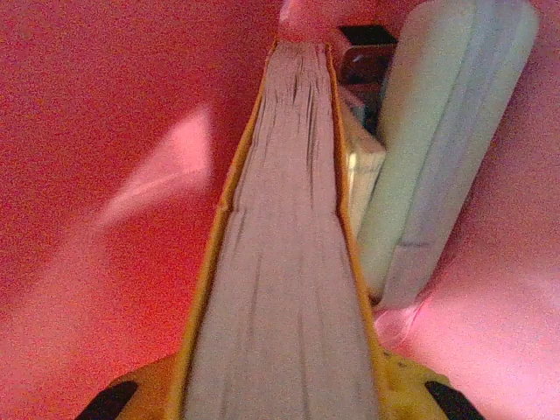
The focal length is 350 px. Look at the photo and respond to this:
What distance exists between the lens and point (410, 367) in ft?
0.22

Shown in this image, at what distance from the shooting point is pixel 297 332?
57mm

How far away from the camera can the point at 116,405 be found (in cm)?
5.7

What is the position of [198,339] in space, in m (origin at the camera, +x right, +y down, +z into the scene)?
(-0.014, 0.021, 0.057)

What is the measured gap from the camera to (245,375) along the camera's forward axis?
0.175ft

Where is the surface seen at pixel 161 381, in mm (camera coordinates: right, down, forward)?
(-22, 31, 64)

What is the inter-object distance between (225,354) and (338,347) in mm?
19

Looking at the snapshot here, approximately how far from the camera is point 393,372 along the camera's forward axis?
2.50 inches

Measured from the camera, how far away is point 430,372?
6.6cm

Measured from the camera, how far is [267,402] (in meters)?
0.05

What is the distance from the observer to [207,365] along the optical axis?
2.16 inches

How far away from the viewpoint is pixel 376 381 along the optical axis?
5.5 cm

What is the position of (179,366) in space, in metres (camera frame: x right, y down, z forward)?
(-0.016, 0.024, 0.055)
